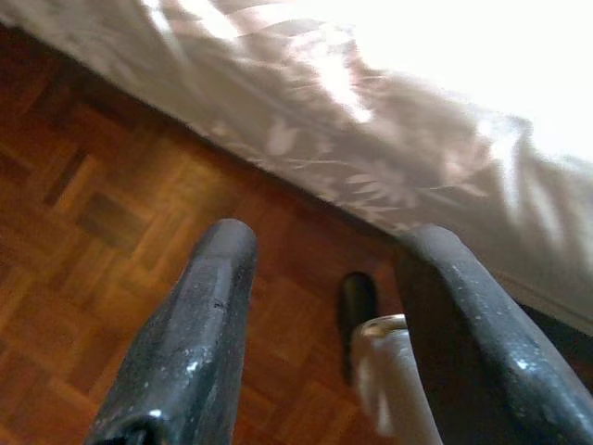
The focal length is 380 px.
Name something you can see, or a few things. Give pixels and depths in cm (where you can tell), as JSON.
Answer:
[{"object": "wooden parquet floor", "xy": [103, 222]}, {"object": "sheet", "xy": [482, 83], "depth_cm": 27.3}]

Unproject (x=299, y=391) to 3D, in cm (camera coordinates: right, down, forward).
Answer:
(0.3, 31.0, 68.4)

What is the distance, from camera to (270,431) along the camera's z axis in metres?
0.681

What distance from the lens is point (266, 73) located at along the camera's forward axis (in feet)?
0.995

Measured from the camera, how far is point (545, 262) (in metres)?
0.304

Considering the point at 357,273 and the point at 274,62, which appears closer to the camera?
the point at 274,62

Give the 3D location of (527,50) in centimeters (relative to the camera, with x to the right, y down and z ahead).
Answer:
(17.0, -12.8, 27.3)

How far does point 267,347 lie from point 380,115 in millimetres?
526

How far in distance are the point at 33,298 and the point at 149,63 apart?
0.621 meters

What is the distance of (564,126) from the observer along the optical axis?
10.54 inches

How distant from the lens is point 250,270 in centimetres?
9.1

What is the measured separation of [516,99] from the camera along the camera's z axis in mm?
271

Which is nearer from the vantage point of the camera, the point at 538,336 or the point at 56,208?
the point at 538,336

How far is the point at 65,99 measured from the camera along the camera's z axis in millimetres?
824

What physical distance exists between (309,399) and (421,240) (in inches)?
26.49

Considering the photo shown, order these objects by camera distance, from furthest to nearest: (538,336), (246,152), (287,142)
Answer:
(246,152)
(287,142)
(538,336)

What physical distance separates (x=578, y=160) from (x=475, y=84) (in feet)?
0.301

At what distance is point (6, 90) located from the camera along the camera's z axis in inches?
33.31
